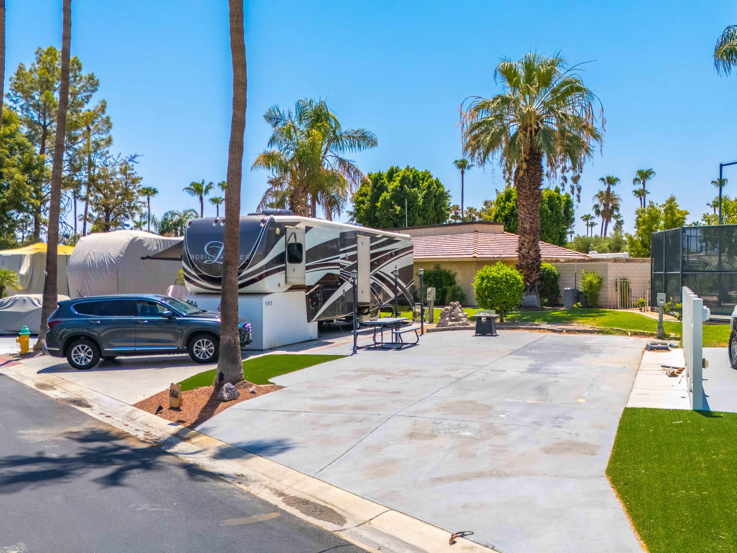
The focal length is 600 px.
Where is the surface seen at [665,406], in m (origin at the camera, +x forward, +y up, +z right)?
(8.47, -1.83, 4.20)

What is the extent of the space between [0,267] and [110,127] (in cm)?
1849

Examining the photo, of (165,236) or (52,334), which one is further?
(165,236)

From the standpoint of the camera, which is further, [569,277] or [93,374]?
[569,277]

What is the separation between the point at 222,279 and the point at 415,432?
4.16 meters

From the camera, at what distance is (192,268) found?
16719 millimetres

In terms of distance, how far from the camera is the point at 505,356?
1347 cm

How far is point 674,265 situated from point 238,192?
54.2ft

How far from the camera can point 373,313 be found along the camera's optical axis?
20.7 metres

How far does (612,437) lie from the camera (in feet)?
23.2

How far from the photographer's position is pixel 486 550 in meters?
4.55

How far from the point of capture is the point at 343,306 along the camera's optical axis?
18583 mm

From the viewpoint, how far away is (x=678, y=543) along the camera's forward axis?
435cm

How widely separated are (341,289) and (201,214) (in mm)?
46456

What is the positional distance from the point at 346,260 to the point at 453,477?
42.3 feet

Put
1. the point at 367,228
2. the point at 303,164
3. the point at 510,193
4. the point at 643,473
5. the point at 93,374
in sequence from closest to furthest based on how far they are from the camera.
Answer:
the point at 643,473 → the point at 93,374 → the point at 367,228 → the point at 303,164 → the point at 510,193

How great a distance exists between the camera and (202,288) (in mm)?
16952

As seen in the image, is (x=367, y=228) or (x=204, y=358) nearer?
(x=204, y=358)

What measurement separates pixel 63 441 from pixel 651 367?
10358mm

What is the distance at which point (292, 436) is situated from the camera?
7.81 m

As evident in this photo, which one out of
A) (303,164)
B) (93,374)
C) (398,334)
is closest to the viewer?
(93,374)

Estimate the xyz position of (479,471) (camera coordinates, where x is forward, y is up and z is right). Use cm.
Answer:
(620, -201, 115)

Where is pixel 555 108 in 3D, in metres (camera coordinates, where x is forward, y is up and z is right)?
(21.10, 5.90, 6.58)
